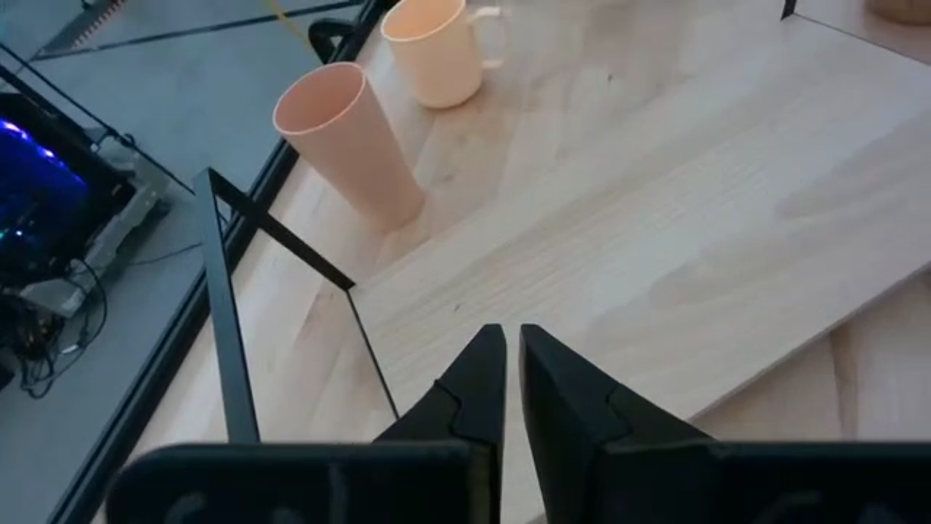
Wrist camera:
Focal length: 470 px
<question>Is the orange cup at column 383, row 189 in the direction the gripper goes when it moves left in the camera image?</question>
<answer>Yes</answer>
<question>If fog creeps into the image from the top edge, which of the orange cup or the tan mug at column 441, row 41 is swallowed first?</question>
<answer>The tan mug</answer>
